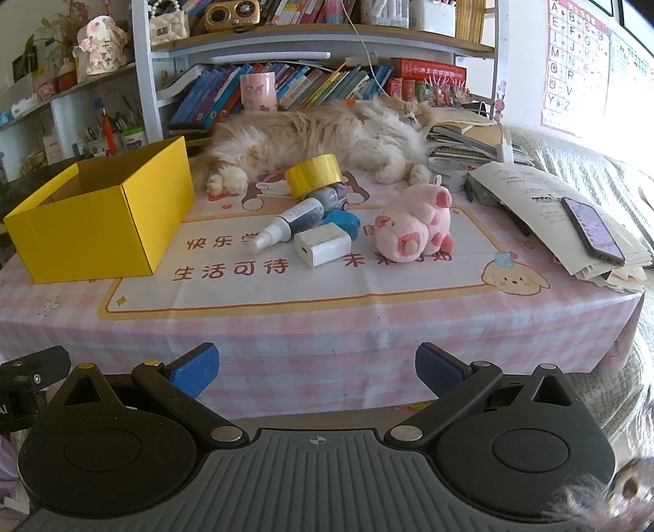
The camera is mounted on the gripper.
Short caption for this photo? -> Cat lounging on a cluttered desk
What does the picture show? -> A fluffy cat lies on a desk with a pink checked cover, among a yellow box, a toy pig, papers and a phone, with a bookshelf behind and a black gripper in front.
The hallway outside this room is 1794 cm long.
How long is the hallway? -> 1794 cm
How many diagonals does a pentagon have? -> A pentagon has five diagonals.
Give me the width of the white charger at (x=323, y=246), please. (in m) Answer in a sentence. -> I'd say 0.061 m.
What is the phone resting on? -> A stack of papers
